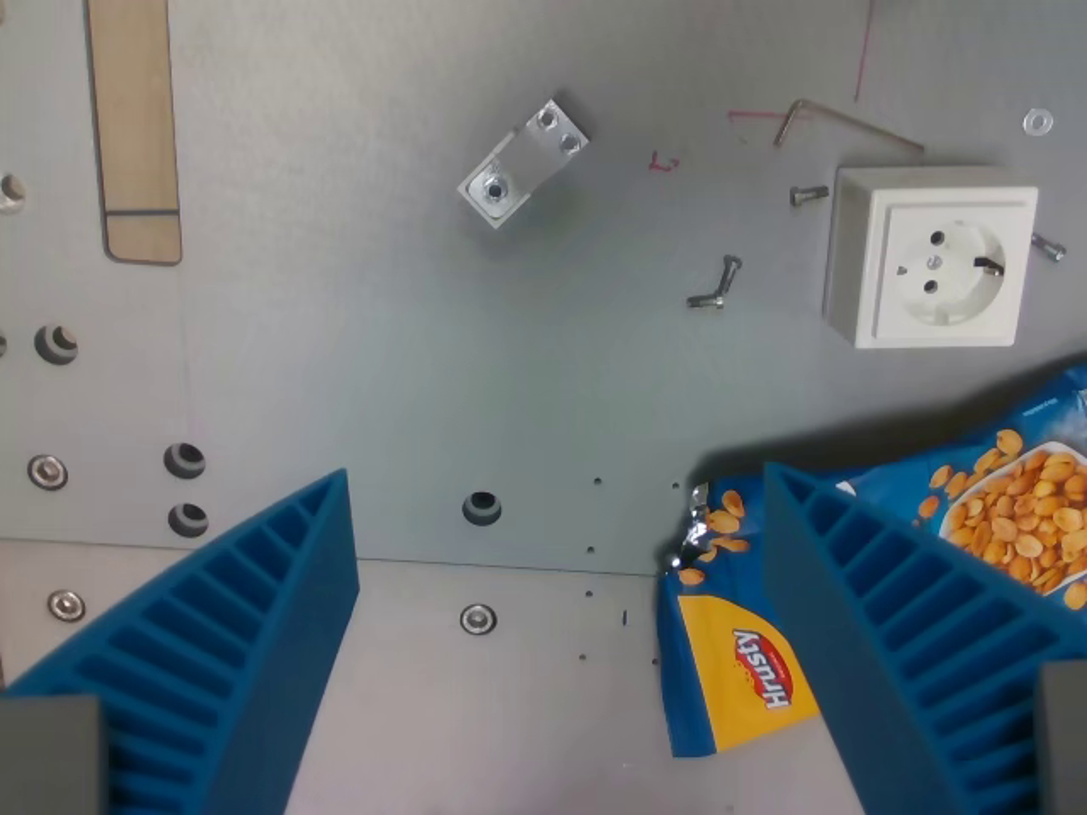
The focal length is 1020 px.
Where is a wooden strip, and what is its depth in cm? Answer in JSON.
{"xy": [133, 128], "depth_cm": 33.0}
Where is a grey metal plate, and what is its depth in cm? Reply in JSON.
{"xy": [425, 372], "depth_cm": 36.7}
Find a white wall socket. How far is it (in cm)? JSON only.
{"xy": [931, 255], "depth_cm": 33.1}
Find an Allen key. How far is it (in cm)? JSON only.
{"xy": [870, 128], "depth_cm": 33.5}
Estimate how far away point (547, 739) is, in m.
0.434
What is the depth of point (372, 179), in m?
0.338
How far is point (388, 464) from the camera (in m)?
0.381
